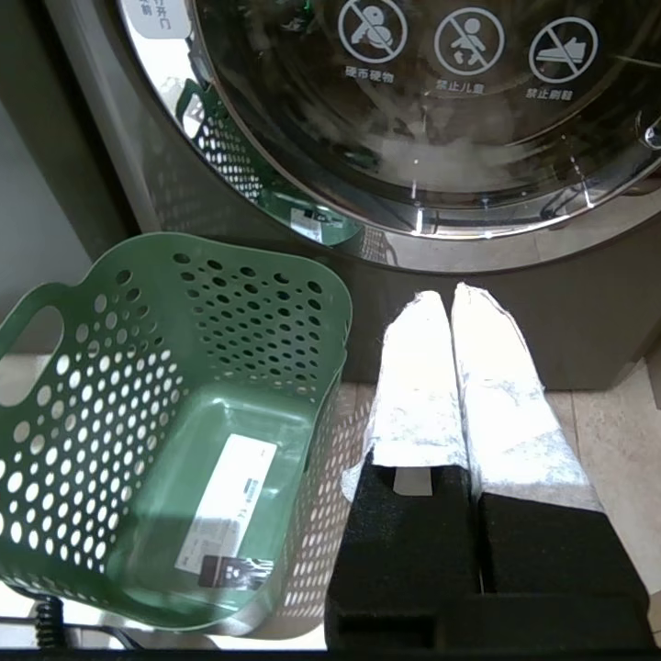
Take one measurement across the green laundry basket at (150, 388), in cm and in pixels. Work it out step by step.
Real span ≈ 41.7 cm
Endpoints: (106, 609), (182, 234)
Span in the image = √((182 - 106)² + (609 - 234)²) = 383 px
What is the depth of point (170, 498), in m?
0.766
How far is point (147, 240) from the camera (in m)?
0.631
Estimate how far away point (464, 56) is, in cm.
45.1
